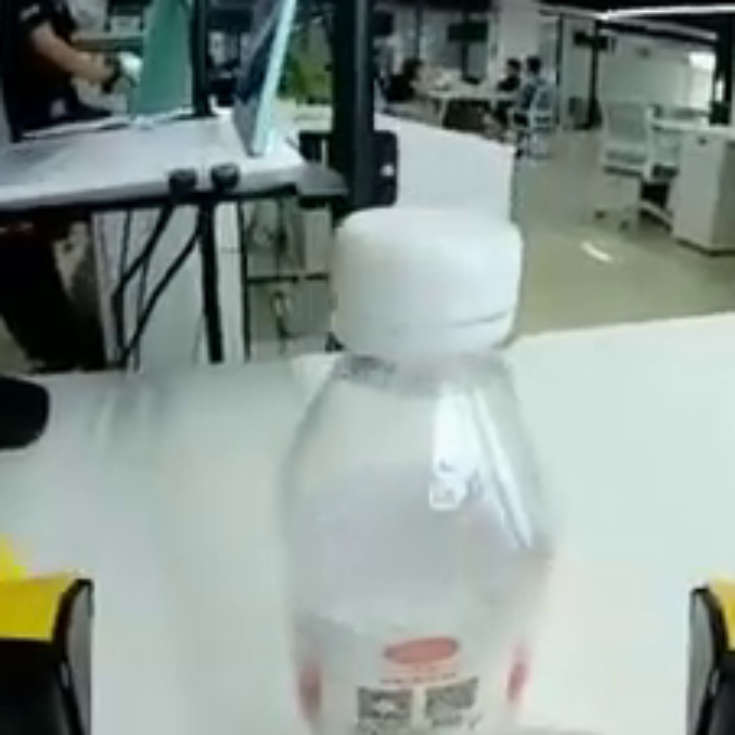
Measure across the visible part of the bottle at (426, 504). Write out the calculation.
Actual size ≈ 5.2 cm
Edges: (280, 516), (543, 496)
Size in the image = √((543 - 280)² + (516 - 496)²) = 264 px
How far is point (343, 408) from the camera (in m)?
0.124
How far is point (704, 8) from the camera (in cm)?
471.5
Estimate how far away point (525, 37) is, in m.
4.967
